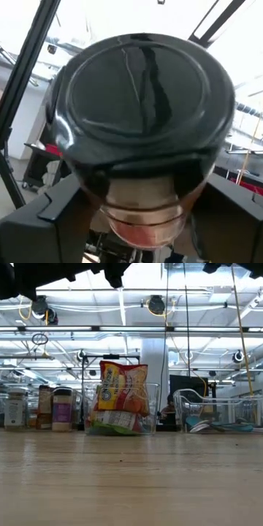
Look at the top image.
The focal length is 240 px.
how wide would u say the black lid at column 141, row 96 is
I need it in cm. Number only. 5
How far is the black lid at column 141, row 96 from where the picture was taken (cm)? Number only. 7
